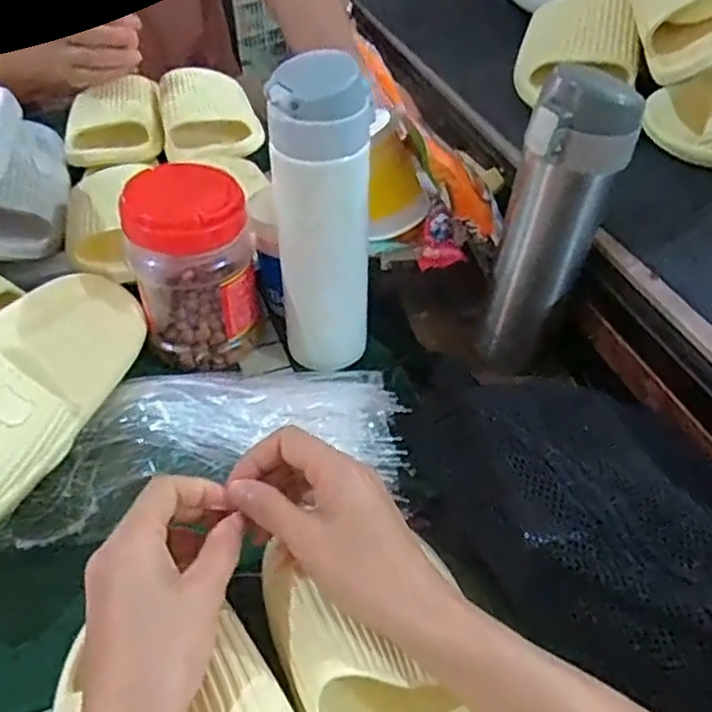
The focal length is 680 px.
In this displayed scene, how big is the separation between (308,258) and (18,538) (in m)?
0.26

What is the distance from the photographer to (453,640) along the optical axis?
12.15 inches

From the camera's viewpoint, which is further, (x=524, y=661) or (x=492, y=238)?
(x=492, y=238)

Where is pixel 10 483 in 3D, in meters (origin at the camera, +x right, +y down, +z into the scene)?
(-0.201, 0.074, 0.394)

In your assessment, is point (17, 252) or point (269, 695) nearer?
point (269, 695)

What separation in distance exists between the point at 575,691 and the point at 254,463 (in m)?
0.19

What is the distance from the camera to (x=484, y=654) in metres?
0.30

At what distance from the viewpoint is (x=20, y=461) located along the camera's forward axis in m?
0.40

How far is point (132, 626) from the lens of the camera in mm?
295

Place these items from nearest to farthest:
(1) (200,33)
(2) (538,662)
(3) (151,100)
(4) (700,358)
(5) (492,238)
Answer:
1. (2) (538,662)
2. (4) (700,358)
3. (5) (492,238)
4. (3) (151,100)
5. (1) (200,33)

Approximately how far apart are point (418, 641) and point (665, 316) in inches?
10.64

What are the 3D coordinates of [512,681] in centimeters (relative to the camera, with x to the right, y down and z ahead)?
(6.9, 14.4, 30.0)

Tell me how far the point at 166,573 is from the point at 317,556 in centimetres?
7.1

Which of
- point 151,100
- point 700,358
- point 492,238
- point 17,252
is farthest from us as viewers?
point 151,100

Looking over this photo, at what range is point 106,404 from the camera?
1.632 feet

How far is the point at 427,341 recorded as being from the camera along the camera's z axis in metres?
0.56

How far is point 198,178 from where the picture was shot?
47.8 centimetres

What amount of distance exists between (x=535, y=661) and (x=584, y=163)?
0.29m

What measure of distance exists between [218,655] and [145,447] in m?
0.18

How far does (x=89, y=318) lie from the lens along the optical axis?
1.684 ft

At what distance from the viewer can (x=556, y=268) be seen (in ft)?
1.61

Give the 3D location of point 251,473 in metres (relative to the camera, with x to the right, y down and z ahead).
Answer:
(-0.057, 0.064, 0.371)
